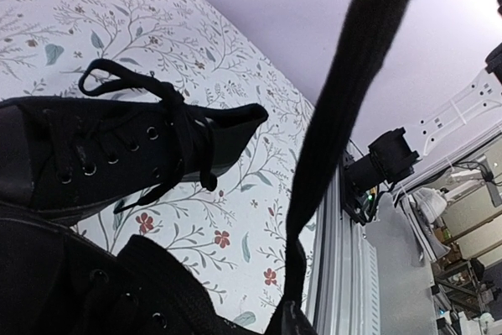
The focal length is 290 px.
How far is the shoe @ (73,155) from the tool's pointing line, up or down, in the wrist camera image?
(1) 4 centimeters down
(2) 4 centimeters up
2
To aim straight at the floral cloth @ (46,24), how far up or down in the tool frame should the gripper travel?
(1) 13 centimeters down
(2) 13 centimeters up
2
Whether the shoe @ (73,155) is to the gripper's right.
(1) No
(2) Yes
1
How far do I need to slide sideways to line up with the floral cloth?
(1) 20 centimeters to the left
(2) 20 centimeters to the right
1
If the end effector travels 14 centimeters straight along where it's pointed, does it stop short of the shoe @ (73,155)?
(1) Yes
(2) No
2
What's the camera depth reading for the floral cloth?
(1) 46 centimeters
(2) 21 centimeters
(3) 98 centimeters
2
